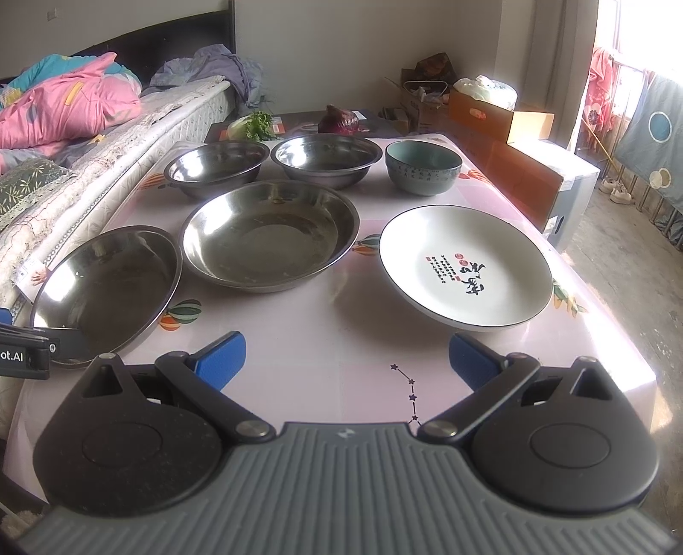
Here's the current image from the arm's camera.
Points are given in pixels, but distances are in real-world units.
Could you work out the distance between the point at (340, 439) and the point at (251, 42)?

2.051 meters

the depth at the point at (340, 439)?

0.054 meters

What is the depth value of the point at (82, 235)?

0.431 meters

